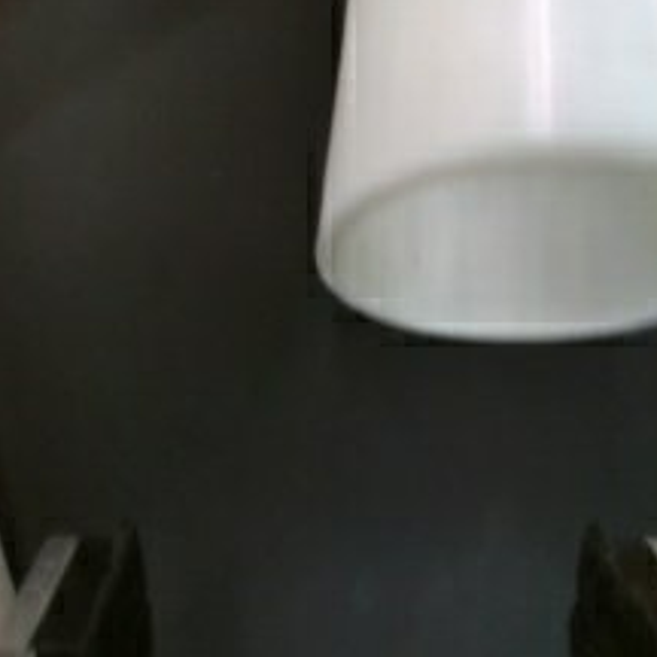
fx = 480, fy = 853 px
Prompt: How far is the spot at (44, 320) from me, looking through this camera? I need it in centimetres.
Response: ~12.5 centimetres

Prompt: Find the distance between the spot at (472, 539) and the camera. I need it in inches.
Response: ~6.0 inches

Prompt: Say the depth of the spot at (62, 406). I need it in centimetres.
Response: ~12.6 centimetres

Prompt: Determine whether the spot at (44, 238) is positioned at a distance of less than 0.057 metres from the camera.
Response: No

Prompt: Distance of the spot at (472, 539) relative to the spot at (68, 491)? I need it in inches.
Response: ~4.6 inches

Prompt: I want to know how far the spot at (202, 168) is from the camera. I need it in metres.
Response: ~0.133 metres

